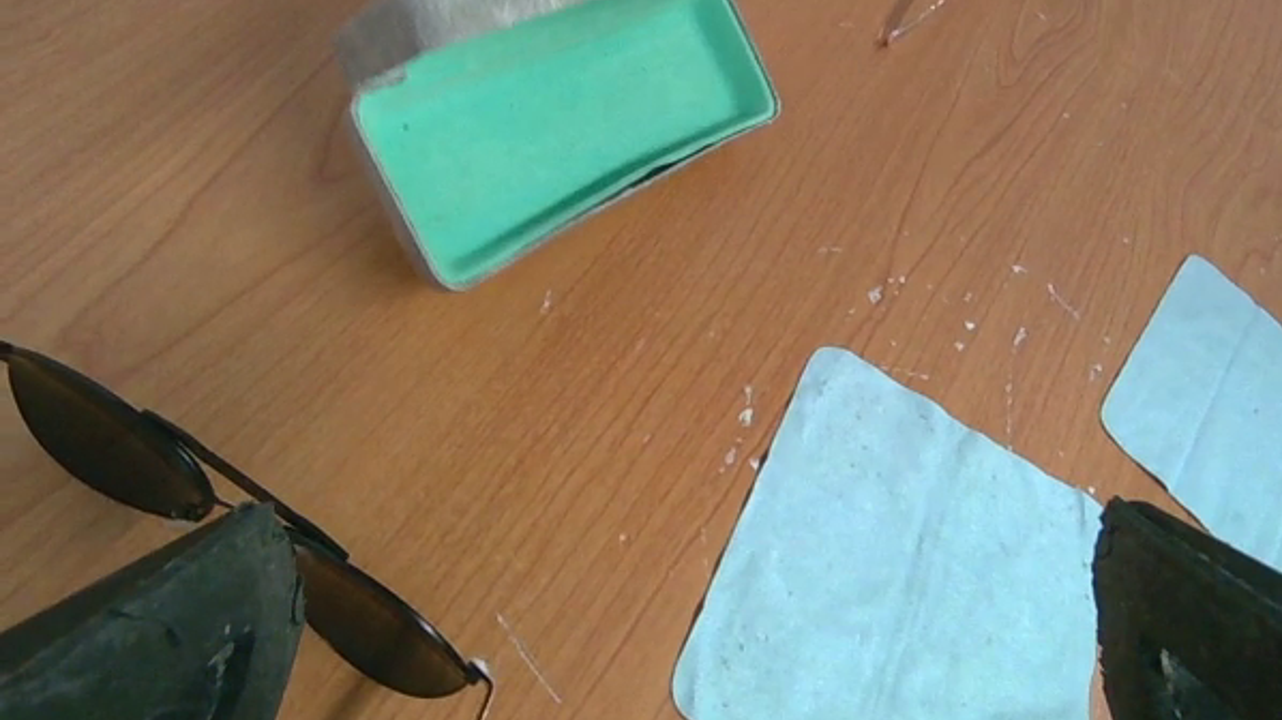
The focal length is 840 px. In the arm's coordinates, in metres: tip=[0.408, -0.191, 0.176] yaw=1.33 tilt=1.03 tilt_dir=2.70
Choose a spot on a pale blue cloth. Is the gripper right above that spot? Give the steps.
Pale blue cloth: at (897, 611)
Spot straight below the gripper: (504, 689)
Gap right in the picture: about 0.125 m
Gap up in the picture: about 0.027 m
Picture right, in the arm's axes = (cos(yaw), sin(yaw)) = (cos(1.33), sin(1.33)) = (0.238, 0.971)
Picture up, in the arm's axes = (-sin(yaw), cos(yaw)) = (-0.971, 0.238)
Move = gap right * picture right + gap up * picture up = 0.125 * (0.238, 0.971) + 0.027 * (-0.971, 0.238) = (0.004, 0.128) m
New position = tip + move = (0.408, -0.191) + (0.004, 0.128) = (0.412, -0.063) m
Length of the move = sqrt(0.004^2 + 0.128^2) = 0.128 m
Lined up (within 0.02 m)? 0.128 >= 0.02, so no
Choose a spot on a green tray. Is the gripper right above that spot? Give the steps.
Green tray: at (502, 136)
Spot straight below the gripper: (504, 689)
Gap right in the picture: about -0.024 m
Gap up in the picture: about 0.155 m
Picture right, in the arm's axes = (cos(yaw), sin(yaw)) = (cos(1.33), sin(1.33)) = (0.238, 0.971)
Picture up, in the arm's axes = (-sin(yaw), cos(yaw)) = (-0.971, 0.238)
Move = gap right * picture right + gap up * picture up = -0.024 * (0.238, 0.971) + 0.155 * (-0.971, 0.238) = (-0.156, 0.014) m
New position = tip + move = (0.408, -0.191) + (-0.156, 0.014) = (0.252, -0.177) m
Length of the move = sqrt((-0.156)^2 + 0.014^2) = 0.157 m
Lined up (within 0.02 m)? 0.157 >= 0.02, so no
